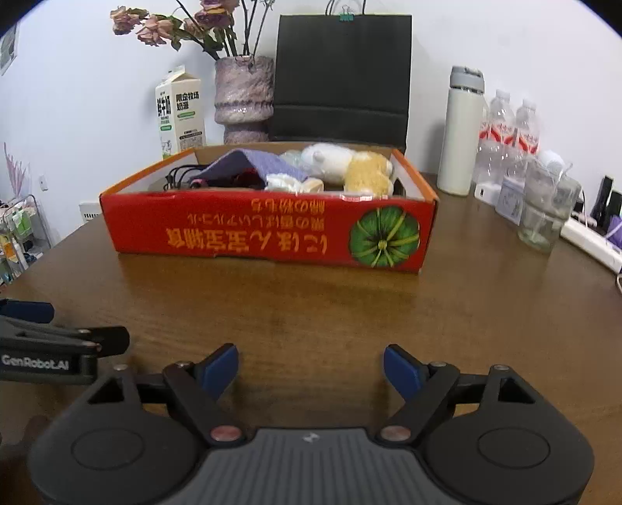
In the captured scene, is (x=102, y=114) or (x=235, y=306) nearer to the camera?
(x=235, y=306)

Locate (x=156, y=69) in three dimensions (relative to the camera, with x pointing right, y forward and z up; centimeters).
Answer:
(-43.7, 55.3, 58.3)

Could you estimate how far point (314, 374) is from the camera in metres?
0.163

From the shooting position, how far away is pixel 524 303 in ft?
0.704

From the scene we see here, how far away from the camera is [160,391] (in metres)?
0.078

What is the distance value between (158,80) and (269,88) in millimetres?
389

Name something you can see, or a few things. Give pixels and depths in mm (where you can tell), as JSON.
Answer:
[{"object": "clear glass", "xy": [544, 205]}, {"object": "milk carton", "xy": [179, 113], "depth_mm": 432}, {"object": "black paper bag", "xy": [342, 74], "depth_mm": 413}, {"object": "bare brown wooden table", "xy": [311, 306], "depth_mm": 212}, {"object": "purple knitted cloth", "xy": [253, 163], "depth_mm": 275}, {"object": "white flask", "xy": [462, 131], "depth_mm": 384}]

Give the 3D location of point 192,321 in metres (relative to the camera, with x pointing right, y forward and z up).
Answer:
(-0.088, 0.195, -0.030)

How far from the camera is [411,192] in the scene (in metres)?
0.270

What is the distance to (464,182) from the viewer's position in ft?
1.412

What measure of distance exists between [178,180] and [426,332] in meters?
0.377

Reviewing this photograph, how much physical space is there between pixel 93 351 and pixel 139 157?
86.3 cm

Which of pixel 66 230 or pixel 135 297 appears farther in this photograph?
pixel 66 230

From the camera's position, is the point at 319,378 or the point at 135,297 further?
the point at 135,297

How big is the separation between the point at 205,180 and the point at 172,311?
18.5cm

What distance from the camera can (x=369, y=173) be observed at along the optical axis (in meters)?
0.322

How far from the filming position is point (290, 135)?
1.644 feet

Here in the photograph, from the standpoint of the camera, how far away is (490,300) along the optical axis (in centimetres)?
21.9
